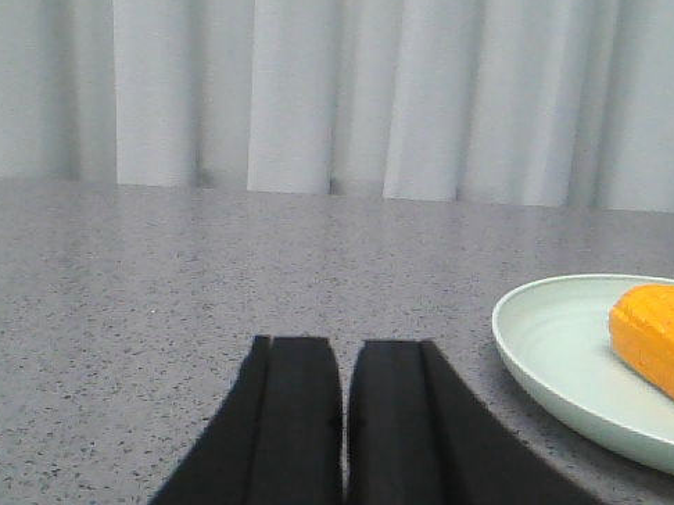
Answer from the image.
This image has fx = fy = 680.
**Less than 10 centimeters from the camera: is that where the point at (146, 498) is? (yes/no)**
no

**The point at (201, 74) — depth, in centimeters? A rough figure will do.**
approximately 70 centimeters

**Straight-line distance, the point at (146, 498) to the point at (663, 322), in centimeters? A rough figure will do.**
approximately 25 centimeters

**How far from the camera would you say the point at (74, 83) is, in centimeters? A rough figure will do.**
approximately 70 centimeters

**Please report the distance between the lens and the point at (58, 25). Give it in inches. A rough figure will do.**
approximately 27 inches

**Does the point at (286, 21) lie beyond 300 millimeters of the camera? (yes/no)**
yes

